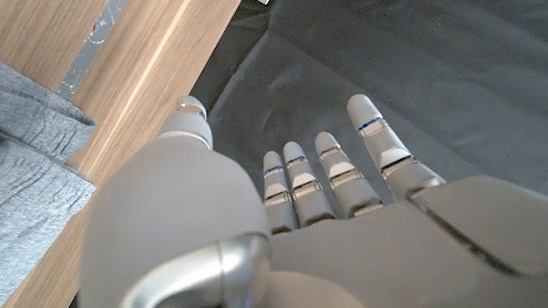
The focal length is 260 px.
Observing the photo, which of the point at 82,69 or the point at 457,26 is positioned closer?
the point at 82,69

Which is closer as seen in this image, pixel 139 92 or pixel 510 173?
pixel 139 92

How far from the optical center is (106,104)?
25.7 cm

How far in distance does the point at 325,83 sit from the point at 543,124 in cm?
38.7

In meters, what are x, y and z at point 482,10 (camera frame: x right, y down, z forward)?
(0.373, -0.240, 0.532)

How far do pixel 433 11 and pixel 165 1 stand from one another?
48.4cm

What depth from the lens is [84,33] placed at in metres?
0.19

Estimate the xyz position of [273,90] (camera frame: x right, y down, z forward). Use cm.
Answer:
(-0.4, -10.6, 48.4)

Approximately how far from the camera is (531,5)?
1.771 feet

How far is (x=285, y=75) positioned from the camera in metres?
0.49

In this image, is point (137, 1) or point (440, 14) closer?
point (137, 1)

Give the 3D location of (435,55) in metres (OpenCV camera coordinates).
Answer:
(0.288, -0.164, 0.517)

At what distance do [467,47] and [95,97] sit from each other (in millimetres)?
605

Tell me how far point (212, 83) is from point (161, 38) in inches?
7.09

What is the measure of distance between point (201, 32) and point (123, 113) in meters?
0.17

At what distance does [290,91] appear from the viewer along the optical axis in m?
0.49

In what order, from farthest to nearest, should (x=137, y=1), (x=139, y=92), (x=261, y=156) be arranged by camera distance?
(x=261, y=156)
(x=139, y=92)
(x=137, y=1)

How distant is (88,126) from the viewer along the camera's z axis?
206mm

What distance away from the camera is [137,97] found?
0.31 meters

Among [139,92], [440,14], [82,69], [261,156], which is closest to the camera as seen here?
[82,69]

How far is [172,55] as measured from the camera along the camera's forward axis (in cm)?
34.4

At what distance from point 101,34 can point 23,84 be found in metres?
0.08

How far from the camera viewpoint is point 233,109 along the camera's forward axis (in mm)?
475
